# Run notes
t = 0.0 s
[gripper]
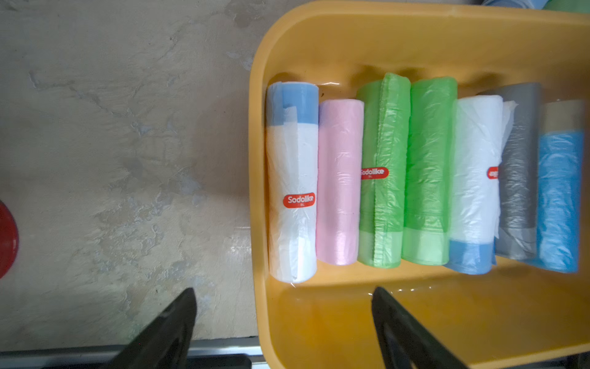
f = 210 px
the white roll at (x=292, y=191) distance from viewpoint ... 15.6 cm
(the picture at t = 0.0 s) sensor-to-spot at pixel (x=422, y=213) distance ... 17.7 cm
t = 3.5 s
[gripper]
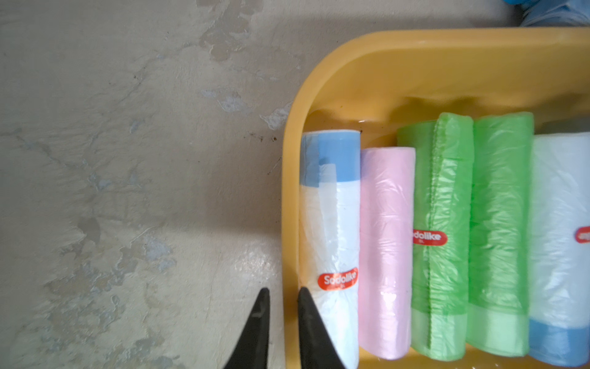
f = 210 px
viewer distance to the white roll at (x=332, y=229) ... 12.0 cm
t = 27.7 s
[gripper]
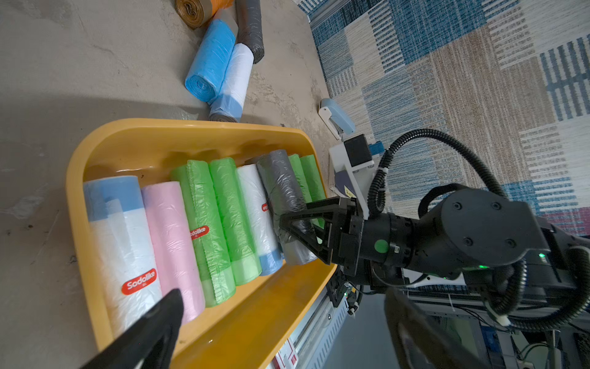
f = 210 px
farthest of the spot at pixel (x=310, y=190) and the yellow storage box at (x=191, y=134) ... the spot at pixel (x=310, y=190)
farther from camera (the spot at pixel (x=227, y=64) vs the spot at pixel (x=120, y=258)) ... the spot at pixel (x=227, y=64)
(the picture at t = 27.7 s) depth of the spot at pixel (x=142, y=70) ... 25.2 cm
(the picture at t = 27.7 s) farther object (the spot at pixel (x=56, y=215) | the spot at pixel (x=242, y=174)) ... the spot at pixel (x=242, y=174)
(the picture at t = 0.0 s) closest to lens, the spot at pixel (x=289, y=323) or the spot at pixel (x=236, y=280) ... the spot at pixel (x=289, y=323)
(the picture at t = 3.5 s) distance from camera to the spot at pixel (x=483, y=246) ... 13.9 cm
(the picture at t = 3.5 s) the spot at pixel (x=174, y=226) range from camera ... 16.2 cm
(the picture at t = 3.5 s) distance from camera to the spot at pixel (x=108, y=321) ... 16.3 cm
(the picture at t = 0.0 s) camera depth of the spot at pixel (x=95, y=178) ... 18.8 cm
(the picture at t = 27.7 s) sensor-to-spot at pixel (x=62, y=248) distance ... 17.1 cm
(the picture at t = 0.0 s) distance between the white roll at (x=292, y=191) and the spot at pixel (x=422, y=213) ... 11.6 cm
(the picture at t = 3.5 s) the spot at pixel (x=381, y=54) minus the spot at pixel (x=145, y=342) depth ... -6.1 cm
